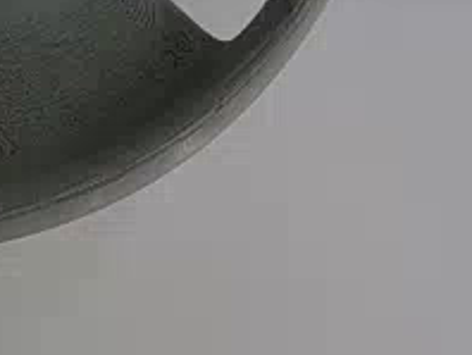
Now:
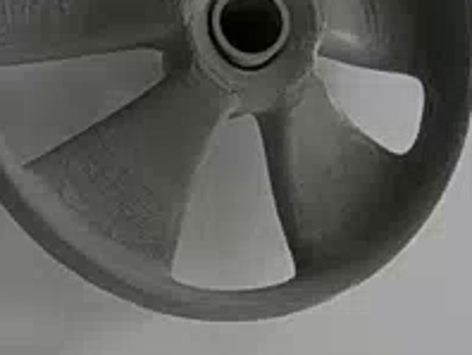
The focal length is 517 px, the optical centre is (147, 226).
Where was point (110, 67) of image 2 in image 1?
out of view
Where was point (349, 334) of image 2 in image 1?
[193, 273]
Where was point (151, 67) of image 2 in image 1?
out of view
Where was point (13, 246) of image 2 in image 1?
out of view
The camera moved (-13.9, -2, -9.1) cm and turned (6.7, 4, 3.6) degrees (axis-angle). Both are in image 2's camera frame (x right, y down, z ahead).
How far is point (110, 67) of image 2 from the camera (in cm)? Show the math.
Match in image 1: out of view, so can't triangulate
Depth by eye: about 35.5 cm
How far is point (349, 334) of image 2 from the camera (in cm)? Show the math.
Match in image 1: (193, 273)
Lens distortion: small
Without the rotation = (193, 273) rotated by (-6.7, -4, -3.6) degrees = (162, 333)
Parallax in x = 162 - 349 = -187 px
Pixels from centre = 162 - 147 = 15 px
Depth = (focal length * move right - pixels from centre * move ahead) / parallax = (517 * (-13.9) - 15 * (-9.1)) / (-187) = (-7186.3 - (-136.5)) / (-187) = -7049.8 / (-187) = 37.7 cm
